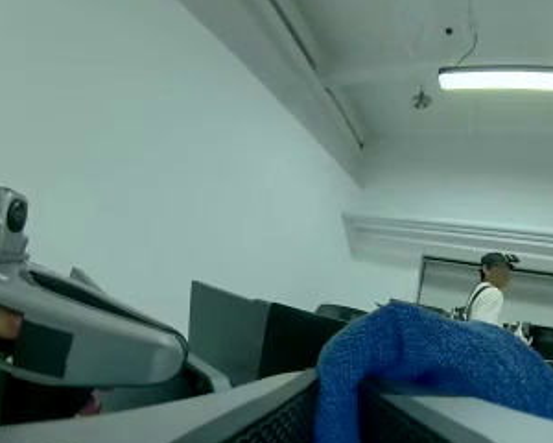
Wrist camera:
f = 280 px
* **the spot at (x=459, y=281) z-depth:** 101.9 inches
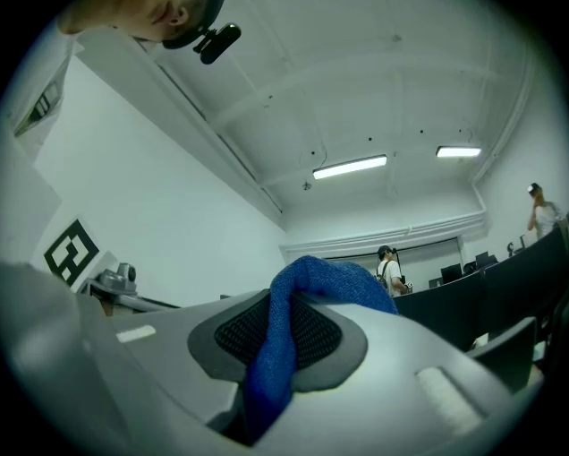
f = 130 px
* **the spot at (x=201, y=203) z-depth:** 55.1 inches
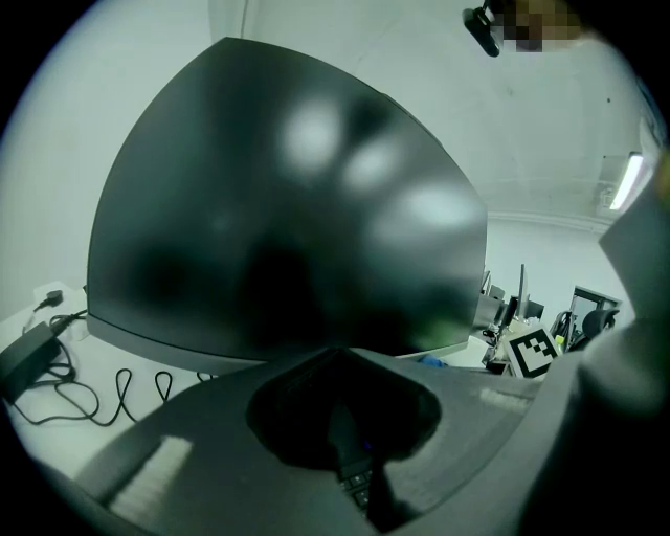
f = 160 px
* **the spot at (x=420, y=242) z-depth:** 6.7 inches
